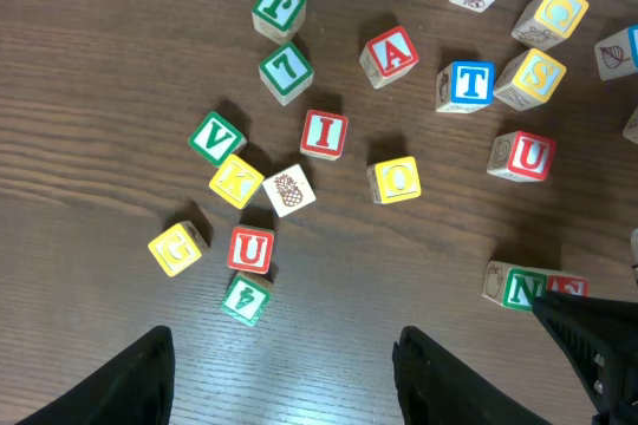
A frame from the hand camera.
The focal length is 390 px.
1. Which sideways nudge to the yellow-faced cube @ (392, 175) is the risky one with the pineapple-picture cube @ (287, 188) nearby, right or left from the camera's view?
left
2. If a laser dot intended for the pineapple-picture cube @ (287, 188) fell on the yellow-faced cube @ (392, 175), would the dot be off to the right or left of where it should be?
right
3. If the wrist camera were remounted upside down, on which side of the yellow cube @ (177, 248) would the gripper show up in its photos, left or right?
left
